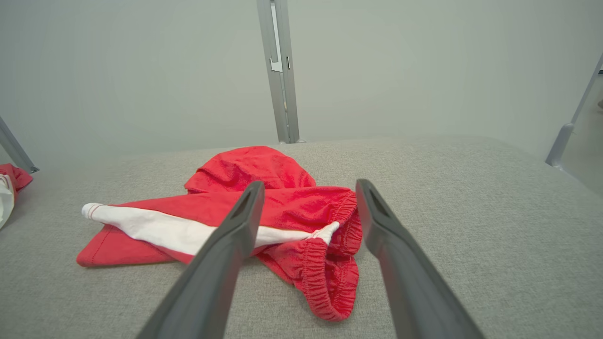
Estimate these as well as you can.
point x=389, y=236 range from camera (centimeters) ... 7.7
depth separation point x=418, y=205 to point x=74, y=15 (centimeters) ... 32.9
relative depth point x=91, y=67 wrt point x=239, y=247 (centimeters) ... 59.6
distance point x=389, y=236 to point x=418, y=205 (centimeters) ... 23.2
deeper object, point x=406, y=219 vs point x=249, y=50 ... point x=249, y=50
estimated 3D distance, point x=406, y=219 to point x=91, y=67 (centimeters) ... 93.3
